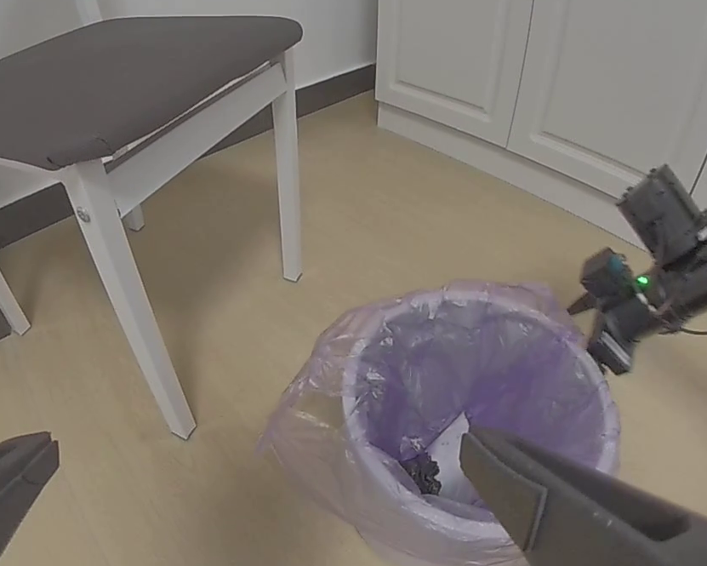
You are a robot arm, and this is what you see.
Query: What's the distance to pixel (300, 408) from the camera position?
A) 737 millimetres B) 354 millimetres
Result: B
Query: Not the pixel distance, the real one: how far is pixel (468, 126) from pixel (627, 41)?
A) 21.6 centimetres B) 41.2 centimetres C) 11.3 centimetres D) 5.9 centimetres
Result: B
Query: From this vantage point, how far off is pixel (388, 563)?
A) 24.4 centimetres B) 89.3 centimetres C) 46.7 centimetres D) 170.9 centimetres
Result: C
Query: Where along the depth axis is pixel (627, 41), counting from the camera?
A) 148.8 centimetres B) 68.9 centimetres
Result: B
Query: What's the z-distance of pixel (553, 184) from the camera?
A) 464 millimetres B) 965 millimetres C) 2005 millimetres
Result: B
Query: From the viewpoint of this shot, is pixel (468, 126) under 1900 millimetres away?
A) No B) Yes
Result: B
